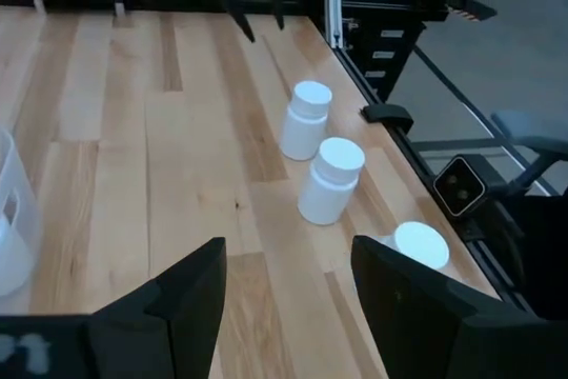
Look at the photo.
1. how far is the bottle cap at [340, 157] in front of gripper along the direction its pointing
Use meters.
0.155 meters
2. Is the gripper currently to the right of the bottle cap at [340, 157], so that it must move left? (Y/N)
N
